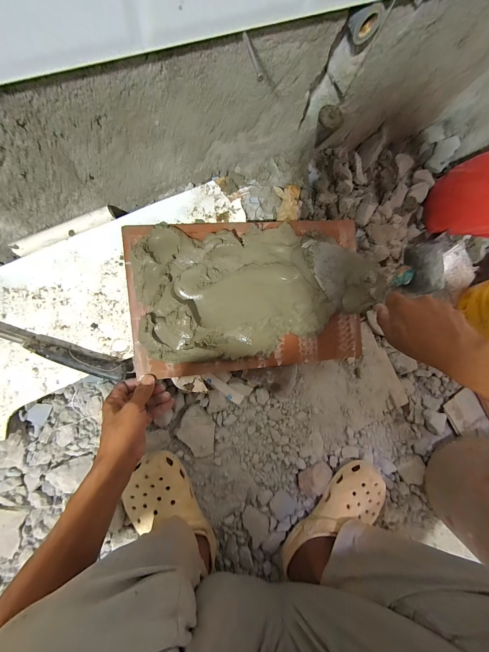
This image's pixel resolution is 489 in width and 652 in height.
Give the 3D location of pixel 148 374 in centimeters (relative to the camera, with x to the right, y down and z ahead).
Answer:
(-15.7, 7.9, 40.9)

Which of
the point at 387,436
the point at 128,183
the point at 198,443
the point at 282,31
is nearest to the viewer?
the point at 282,31

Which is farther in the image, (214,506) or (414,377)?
(414,377)

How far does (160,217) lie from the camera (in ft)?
1.351

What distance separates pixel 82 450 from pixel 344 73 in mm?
735

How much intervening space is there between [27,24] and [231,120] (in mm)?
227

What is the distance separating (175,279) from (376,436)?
20.85 inches

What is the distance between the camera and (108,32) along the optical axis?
0.192m

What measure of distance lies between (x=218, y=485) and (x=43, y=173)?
0.557 meters

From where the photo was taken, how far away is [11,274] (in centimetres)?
38.7

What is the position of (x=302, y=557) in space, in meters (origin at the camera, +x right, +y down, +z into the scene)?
(0.104, 0.413, 0.447)

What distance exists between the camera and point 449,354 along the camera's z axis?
0.278 m

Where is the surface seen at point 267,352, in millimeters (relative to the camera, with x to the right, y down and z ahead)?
(39, 45, 431)

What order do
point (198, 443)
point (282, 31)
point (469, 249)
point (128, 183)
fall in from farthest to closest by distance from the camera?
1. point (469, 249)
2. point (198, 443)
3. point (128, 183)
4. point (282, 31)

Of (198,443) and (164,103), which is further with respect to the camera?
(198,443)

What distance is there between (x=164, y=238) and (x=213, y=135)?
160 millimetres

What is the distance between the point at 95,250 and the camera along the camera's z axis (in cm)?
39.9

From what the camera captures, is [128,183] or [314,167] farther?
[314,167]

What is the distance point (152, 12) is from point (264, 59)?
14.1 centimetres

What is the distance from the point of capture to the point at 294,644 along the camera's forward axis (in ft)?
0.987

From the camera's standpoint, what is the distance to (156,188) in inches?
15.99

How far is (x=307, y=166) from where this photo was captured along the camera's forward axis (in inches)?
18.48

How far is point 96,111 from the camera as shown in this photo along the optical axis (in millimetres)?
258
